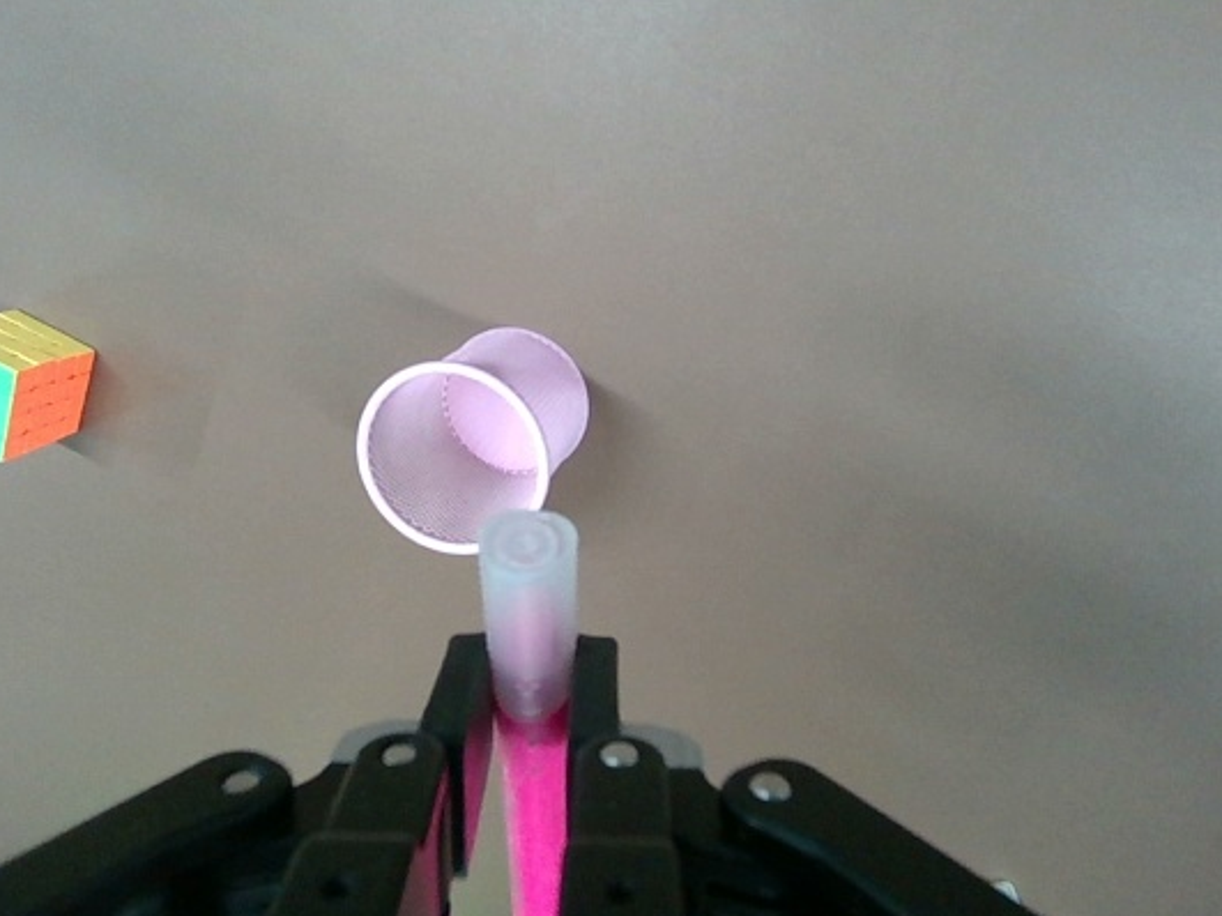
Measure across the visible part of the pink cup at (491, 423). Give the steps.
Actual size ≈ 12.3 cm
Opposite edges: (376, 506), (574, 364)
Size in the image = √((574 − 376)² + (506 − 364)²) = 244 px
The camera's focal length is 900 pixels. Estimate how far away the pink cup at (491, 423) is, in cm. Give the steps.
Depth = focal length × actual size / size in the image = 900 × 12.3 / 244 = 45.4 cm
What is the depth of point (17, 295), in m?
0.540
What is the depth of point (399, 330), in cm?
48.8
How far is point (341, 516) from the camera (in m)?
0.528
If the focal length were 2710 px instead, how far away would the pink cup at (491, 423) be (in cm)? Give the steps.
Depth = focal length × actual size / size in the image = 2710 × 12.3 / 244 = 136.6 cm
